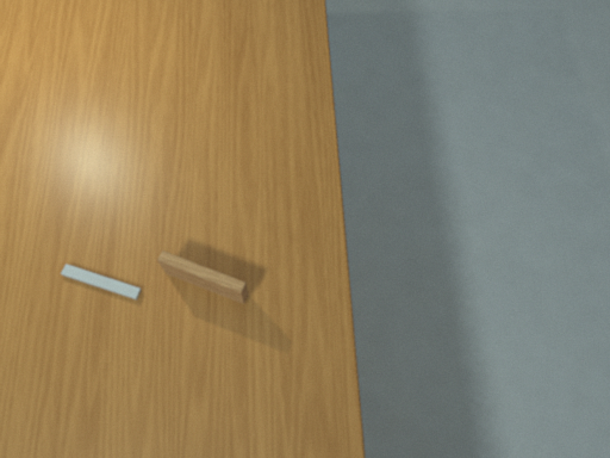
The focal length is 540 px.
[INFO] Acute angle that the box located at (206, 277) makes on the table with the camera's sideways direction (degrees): 21 degrees
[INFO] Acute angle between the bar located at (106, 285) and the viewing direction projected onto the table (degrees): 77 degrees
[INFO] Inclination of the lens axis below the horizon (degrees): 67 degrees
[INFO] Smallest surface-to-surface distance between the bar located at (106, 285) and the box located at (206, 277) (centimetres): 3 cm
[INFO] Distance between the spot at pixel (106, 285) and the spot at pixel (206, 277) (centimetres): 12 cm
